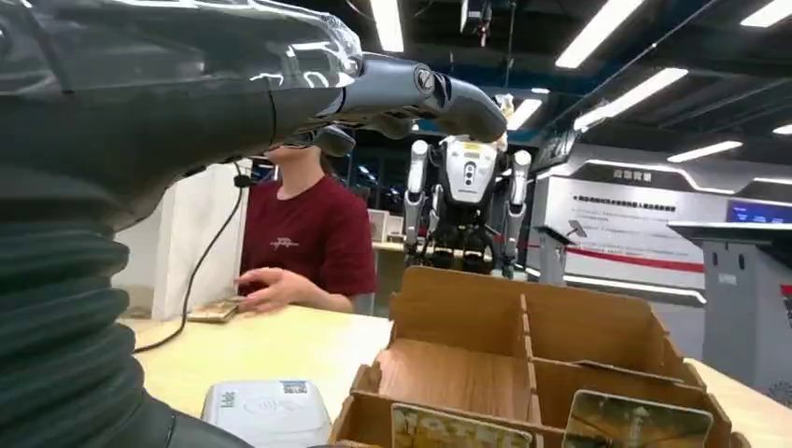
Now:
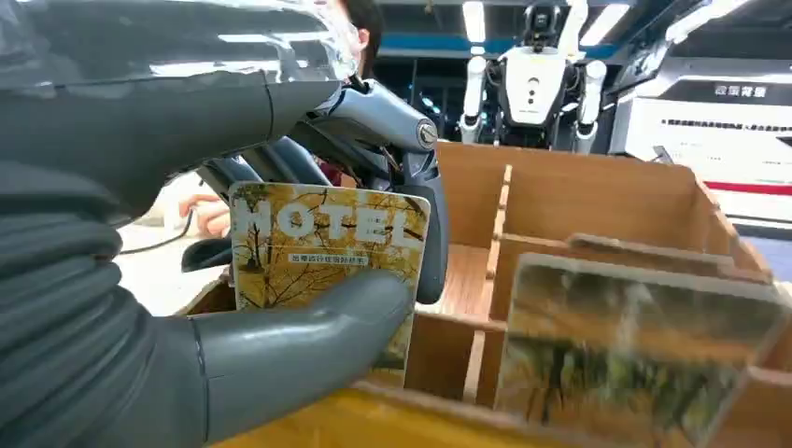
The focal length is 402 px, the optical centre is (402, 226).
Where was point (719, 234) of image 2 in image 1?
[671, 355]
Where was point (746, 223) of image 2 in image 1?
[644, 289]
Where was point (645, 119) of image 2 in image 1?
[560, 195]
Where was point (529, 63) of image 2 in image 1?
[466, 149]
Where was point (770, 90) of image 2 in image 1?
[654, 176]
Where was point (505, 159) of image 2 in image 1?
[516, 288]
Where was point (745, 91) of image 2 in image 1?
[636, 176]
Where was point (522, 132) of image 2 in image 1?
[461, 208]
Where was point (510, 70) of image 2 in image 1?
[450, 154]
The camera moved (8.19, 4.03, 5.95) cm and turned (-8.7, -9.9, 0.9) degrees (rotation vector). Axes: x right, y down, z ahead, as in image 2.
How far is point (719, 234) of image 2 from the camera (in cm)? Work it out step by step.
Same point in image 1: (671, 355)
Lens distortion: small
With the camera's turn undone = (671, 355) rotated by (8.7, 9.9, -0.9) degrees = (774, 299)
Parallax in y = 299 - 234 = 65 px
Pixels from centre = 299 - 226 = 73 px
Depth = (focal length × move down - pixels from centre × move ahead) / parallax = (402 × 4.03 - 73 × 5.95) / 65 = (1620.06 - 434.35) / 65 = 1185.71 / 65 = 18.2 cm
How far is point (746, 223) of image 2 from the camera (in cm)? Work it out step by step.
Same point in image 1: (644, 289)
Lens distortion: small
With the camera's turn undone = (644, 289) rotated by (8.7, 9.9, -0.9) degrees = (747, 227)
Parallax in y = 227 - 223 = 4 px, too small to triangulate
Estimated depth ≈ 412.9 cm
